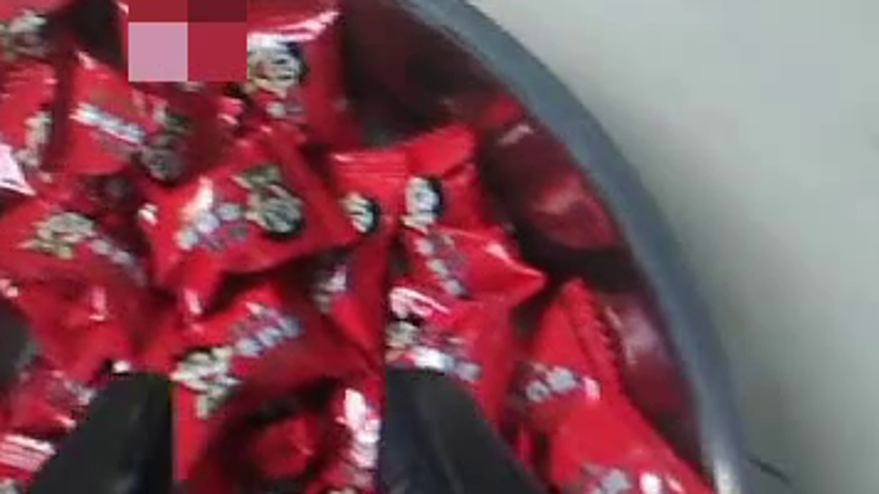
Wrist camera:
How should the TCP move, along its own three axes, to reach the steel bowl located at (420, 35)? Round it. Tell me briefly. It's 3 centimetres to the right, 1 centimetre up and 13 centimetres forward.
